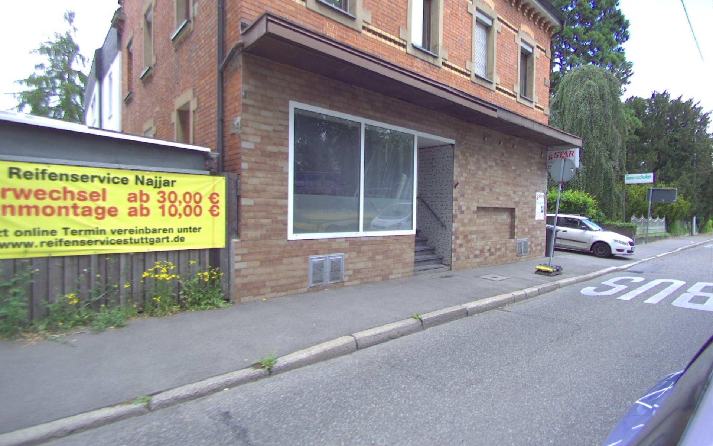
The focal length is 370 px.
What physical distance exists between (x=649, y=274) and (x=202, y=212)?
1154 centimetres

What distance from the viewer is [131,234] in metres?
4.70

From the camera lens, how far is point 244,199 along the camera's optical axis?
5488 millimetres

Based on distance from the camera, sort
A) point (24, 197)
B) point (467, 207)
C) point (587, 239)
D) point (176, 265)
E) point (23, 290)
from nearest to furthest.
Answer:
1. point (23, 290)
2. point (24, 197)
3. point (176, 265)
4. point (467, 207)
5. point (587, 239)

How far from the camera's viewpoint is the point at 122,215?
15.2ft

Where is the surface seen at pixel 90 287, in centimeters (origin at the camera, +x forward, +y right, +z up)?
(440, -312, -78)

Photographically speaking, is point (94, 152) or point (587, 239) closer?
point (94, 152)

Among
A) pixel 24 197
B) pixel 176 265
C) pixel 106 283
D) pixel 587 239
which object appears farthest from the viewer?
pixel 587 239

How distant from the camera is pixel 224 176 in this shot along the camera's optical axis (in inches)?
214

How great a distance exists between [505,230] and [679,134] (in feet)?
113

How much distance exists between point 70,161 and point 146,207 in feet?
3.09

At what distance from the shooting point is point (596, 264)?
11.3 meters

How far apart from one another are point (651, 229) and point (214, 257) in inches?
1006

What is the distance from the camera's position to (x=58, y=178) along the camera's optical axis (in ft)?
13.7

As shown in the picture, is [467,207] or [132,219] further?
[467,207]

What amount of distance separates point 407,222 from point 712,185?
43.2 metres

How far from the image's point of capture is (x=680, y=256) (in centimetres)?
1494

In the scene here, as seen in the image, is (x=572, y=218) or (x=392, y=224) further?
(x=572, y=218)

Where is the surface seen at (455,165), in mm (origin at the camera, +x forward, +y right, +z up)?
(9026, 2547, 1257)

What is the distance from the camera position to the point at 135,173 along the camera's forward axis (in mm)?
4687

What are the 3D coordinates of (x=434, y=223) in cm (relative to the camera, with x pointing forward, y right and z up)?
(945, 211, -11)

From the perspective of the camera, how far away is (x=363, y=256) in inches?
280

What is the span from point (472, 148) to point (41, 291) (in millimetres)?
8863
